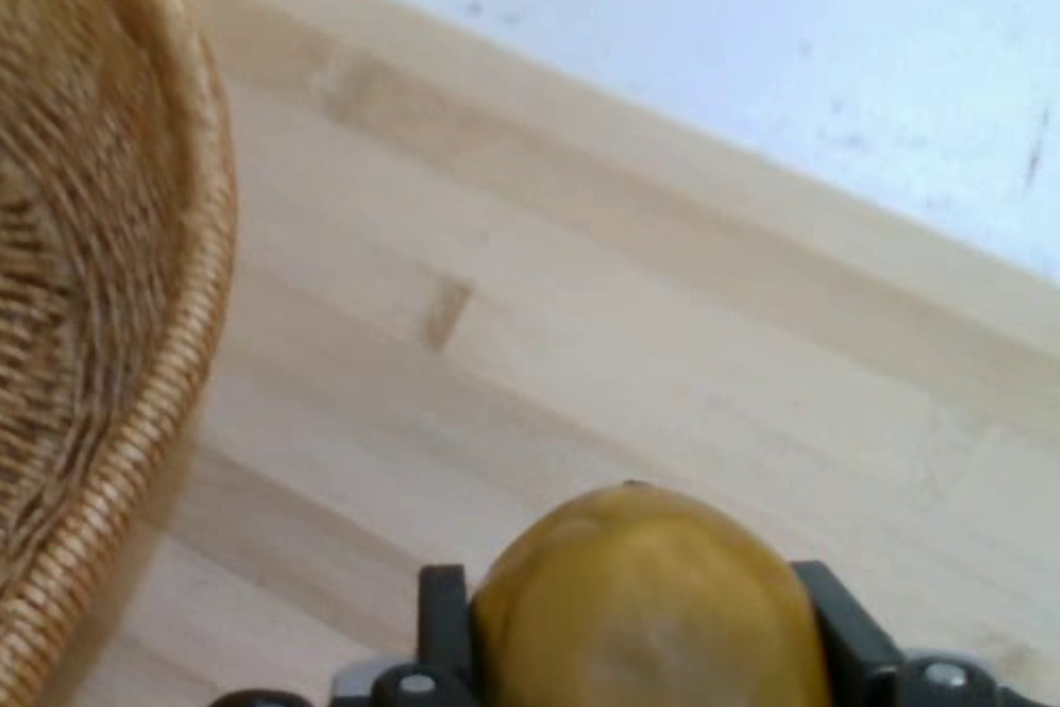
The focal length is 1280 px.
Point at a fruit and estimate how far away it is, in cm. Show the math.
Position in the image: (648, 638)
Edge pixels: (480, 670), (822, 648)
Apparent size = √((822 − 480)² + (670 − 648)²) = 343 px
Real size ≈ 4.1 cm
Depth = focal length × real size / apparent size = 1280 × 4.1 / 343 = 15.3 cm
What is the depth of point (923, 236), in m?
0.327
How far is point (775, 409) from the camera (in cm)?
30.9
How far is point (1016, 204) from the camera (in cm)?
33.3
